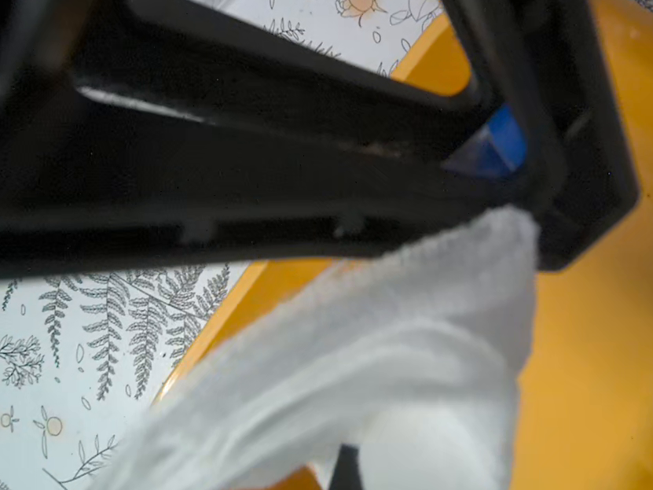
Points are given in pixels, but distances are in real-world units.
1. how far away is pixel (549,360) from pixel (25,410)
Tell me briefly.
Best guess: 10 inches.
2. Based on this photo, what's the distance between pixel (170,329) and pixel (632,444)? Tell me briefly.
About 8 inches, straight-line.
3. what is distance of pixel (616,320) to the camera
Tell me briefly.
Roughly 9 inches.
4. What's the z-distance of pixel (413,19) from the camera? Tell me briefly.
10 inches.
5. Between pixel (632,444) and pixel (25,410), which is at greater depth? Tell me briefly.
The farther one is pixel (25,410).
